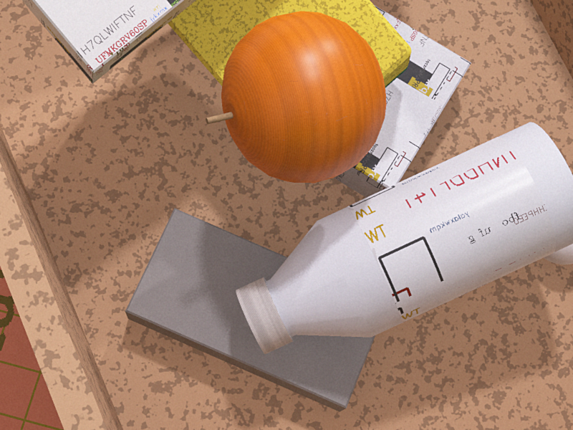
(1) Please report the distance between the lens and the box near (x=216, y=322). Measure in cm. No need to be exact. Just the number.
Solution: 45
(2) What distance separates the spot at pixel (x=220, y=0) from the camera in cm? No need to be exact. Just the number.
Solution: 43
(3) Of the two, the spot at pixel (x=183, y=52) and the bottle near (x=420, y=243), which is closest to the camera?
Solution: bottle near (x=420, y=243)
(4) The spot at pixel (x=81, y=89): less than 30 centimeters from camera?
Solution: No
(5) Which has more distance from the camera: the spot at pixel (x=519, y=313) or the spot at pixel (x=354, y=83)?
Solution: spot at pixel (x=519, y=313)
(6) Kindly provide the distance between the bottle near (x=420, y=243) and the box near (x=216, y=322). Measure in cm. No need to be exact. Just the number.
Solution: 10
